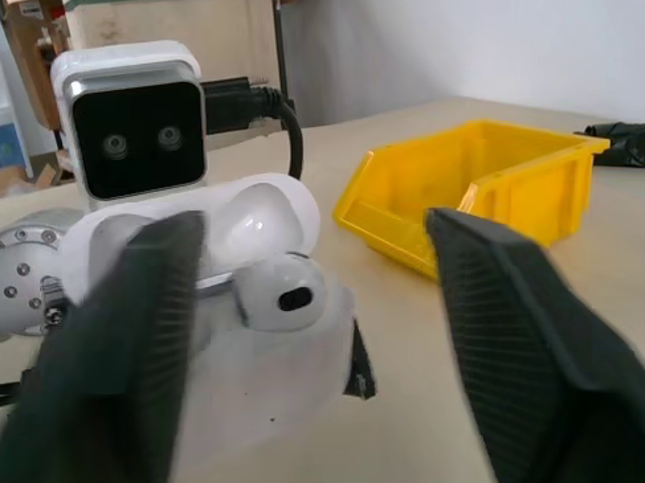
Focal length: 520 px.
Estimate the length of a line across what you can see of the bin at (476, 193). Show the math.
True size ≈ 19.1 cm
Edges: (350, 230), (593, 159)
Size in the image = √((593 - 350)² + (230 - 159)²) = 253 px
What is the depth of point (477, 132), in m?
0.492
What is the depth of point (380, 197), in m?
0.442
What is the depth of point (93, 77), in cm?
16.8
